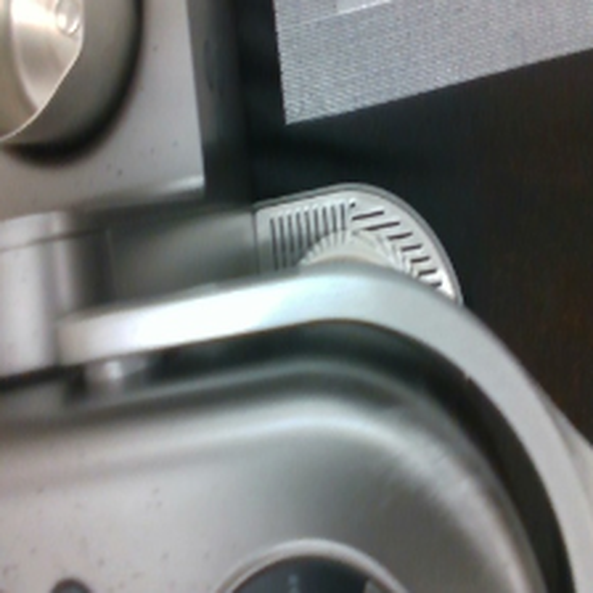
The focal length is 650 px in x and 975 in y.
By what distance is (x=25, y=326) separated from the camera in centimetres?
18.0

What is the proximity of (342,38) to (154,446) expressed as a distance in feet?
1.05

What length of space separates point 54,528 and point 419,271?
0.30m

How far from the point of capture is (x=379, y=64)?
0.42 metres

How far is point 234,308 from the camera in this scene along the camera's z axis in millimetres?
152

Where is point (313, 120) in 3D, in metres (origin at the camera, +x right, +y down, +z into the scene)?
(0.005, -0.078, 0.430)

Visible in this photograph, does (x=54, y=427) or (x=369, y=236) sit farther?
(x=369, y=236)

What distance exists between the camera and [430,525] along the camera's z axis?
12.9cm

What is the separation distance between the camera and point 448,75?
0.42m

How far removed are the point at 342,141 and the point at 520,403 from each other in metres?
0.30

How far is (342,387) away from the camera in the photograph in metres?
0.14

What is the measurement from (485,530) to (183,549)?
0.201 feet

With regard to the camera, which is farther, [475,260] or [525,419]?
[475,260]

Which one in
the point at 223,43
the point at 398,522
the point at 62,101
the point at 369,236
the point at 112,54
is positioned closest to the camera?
the point at 398,522

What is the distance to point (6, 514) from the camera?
14.2 centimetres

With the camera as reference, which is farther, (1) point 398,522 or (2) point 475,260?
(2) point 475,260

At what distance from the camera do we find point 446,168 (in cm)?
42.5

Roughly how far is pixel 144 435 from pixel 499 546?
75 millimetres

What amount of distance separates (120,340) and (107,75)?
6.24 inches

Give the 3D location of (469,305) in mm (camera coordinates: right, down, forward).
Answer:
(108, 4, 430)

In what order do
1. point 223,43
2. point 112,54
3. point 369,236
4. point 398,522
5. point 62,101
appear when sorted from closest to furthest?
1. point 398,522
2. point 62,101
3. point 112,54
4. point 223,43
5. point 369,236

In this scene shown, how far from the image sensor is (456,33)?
0.42m

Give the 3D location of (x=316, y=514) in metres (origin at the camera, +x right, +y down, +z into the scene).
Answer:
(0.002, 0.029, 0.132)
